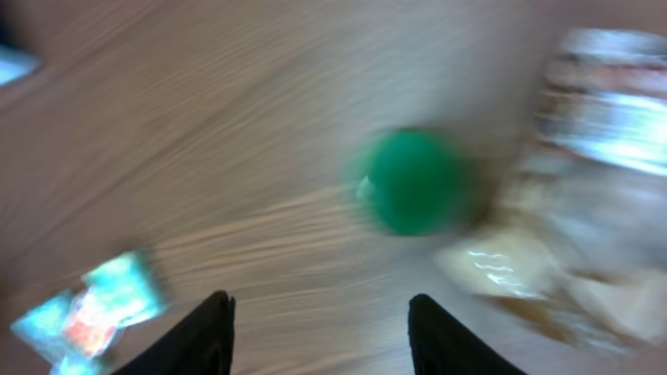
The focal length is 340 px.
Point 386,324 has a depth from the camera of 32 cm.
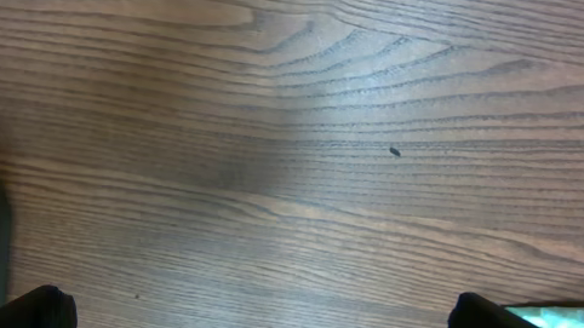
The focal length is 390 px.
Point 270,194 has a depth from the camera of 28 cm.
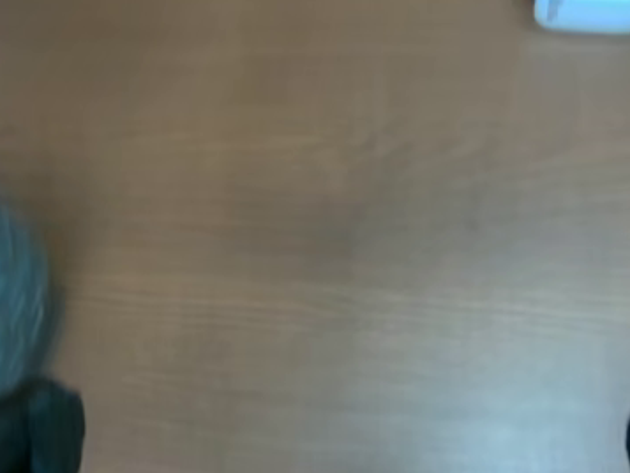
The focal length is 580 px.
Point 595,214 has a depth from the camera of 36 cm.
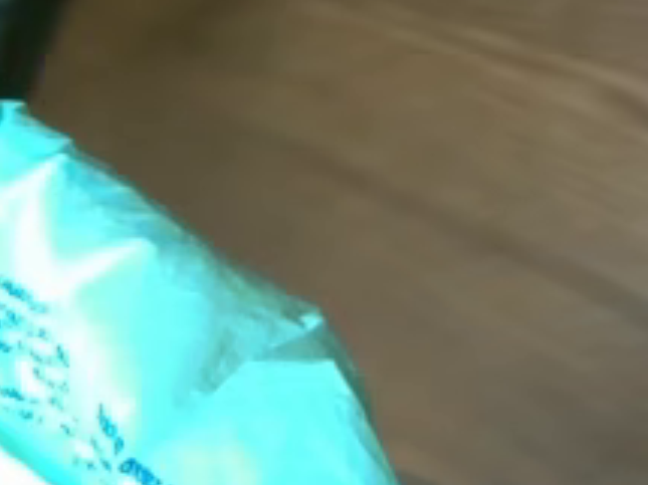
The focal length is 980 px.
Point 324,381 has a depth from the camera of 9 cm.
